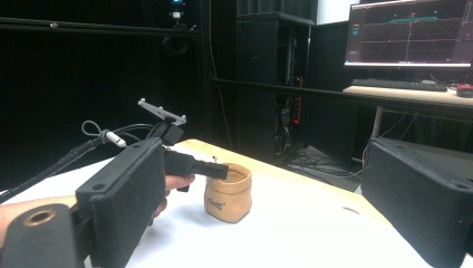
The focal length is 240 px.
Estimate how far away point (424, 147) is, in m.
1.466
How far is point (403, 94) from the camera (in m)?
1.151
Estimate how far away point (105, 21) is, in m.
1.164
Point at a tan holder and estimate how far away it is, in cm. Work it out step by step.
Location: (227, 197)
Edges: (205, 193), (250, 193)
Apparent size = 250 - 205 = 45 px
Actual size: about 7.4 cm
Depth = focal length * actual size / apparent size = 240 * 7.4 / 45 = 39.5 cm
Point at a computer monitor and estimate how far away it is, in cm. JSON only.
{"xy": [407, 34], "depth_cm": 130.6}
